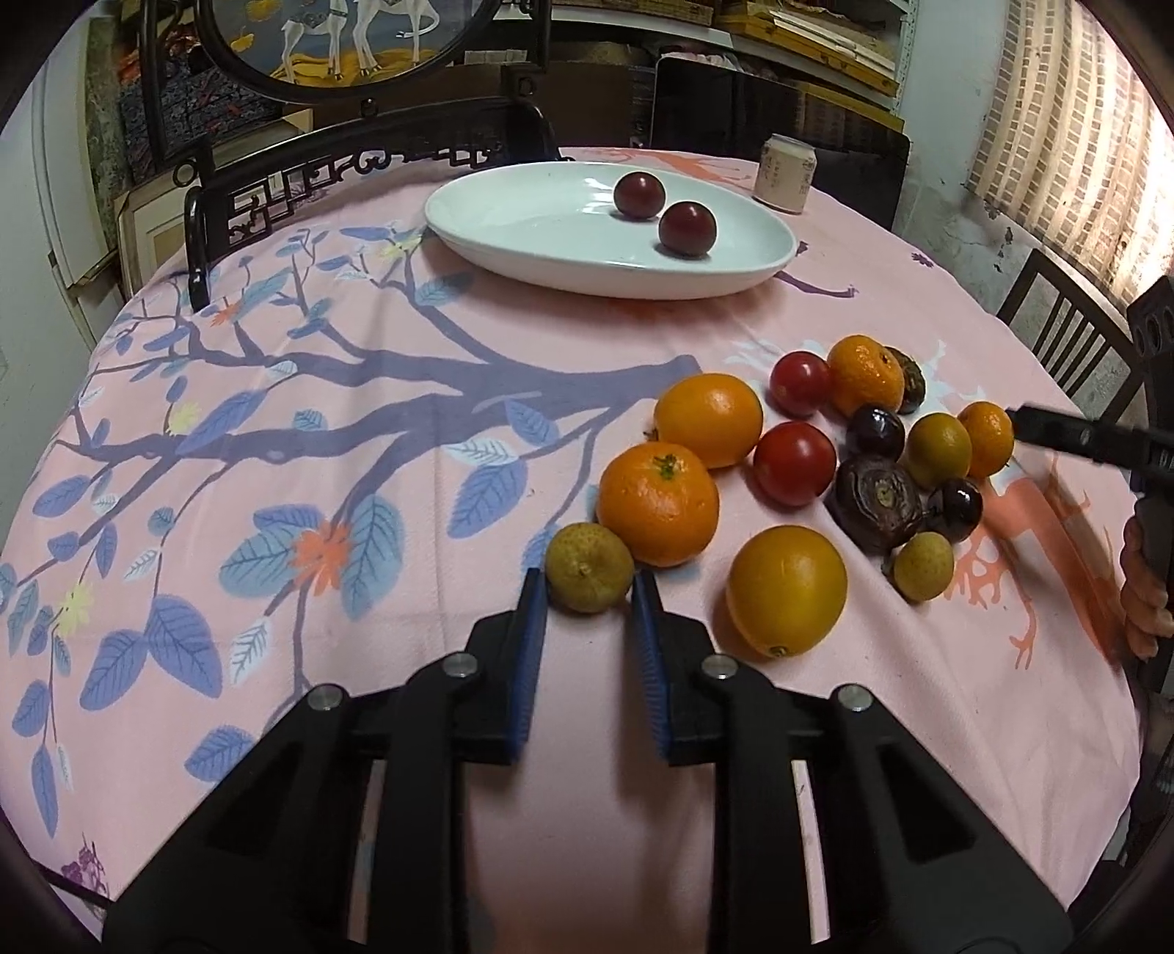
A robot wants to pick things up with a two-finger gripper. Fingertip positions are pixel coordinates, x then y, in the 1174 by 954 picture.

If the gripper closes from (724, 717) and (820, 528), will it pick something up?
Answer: Yes

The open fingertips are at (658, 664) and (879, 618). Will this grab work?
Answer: Yes

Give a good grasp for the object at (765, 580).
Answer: [[682, 606], [851, 599]]

